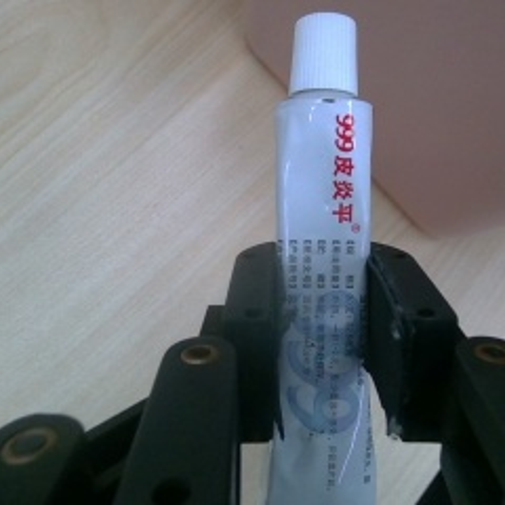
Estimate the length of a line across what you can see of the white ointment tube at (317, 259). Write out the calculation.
Actual size ~ 1.8 cm
Edges: (280, 259), (367, 259)
Size in the image = 367 - 280 = 87 px
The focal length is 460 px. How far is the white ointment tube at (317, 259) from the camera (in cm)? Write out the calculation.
Depth = focal length * actual size / size in the image = 460 * 1.8 / 87 = 9.5 cm
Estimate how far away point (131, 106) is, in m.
0.195
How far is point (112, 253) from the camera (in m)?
0.186
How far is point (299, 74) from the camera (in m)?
0.100
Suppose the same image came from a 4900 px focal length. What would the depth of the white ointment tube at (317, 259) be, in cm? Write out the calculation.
Depth = focal length * actual size / size in the image = 4900 * 1.8 / 87 = 101.4 cm
